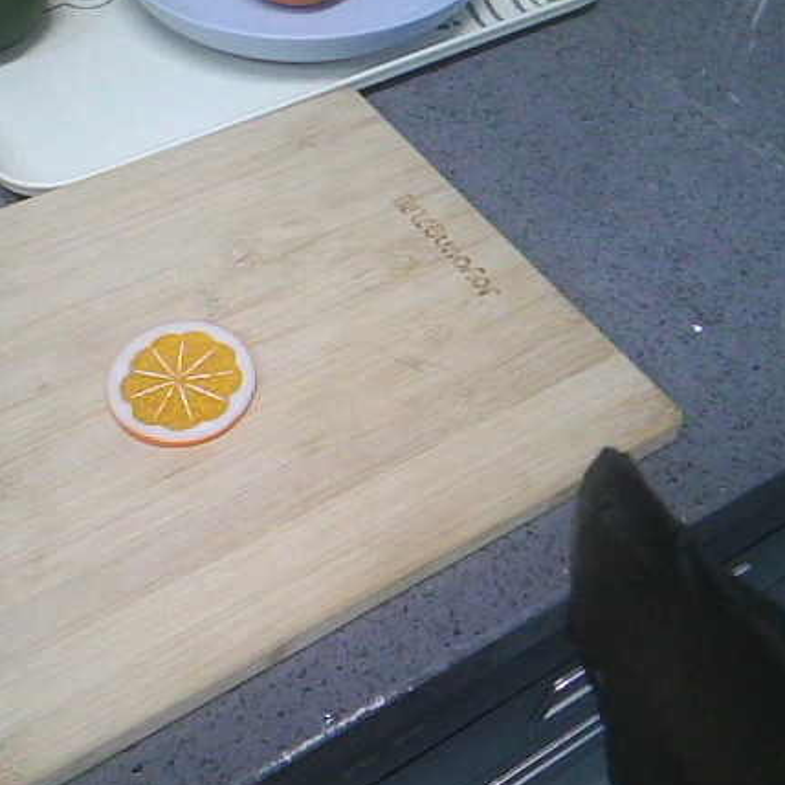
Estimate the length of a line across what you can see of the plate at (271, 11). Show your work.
Physical span: about 16.9 cm
Edges: (149, 11), (453, 11)
Span in pixels = 453 - 149 = 304 px
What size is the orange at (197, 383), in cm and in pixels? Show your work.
Physical span: about 5.6 cm
Edges: (109, 383), (254, 383)
Span in pixels = 254 - 109 = 145 px
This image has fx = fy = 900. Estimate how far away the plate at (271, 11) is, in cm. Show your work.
Distance = focal length * physical span / span in pixels = 900 * 16.9 / 304 = 50.0 cm
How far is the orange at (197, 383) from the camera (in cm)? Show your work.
Distance = focal length * physical span / span in pixels = 900 * 5.6 / 145 = 34.8 cm
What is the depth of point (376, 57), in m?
0.496
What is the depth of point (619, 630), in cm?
9.4
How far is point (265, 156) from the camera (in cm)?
43.4
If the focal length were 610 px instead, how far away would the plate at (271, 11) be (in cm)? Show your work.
Distance = focal length * physical span / span in pixels = 610 * 16.9 / 304 = 33.9 cm
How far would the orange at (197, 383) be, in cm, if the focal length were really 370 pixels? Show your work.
Distance = focal length * physical span / span in pixels = 370 * 5.6 / 145 = 14.3 cm
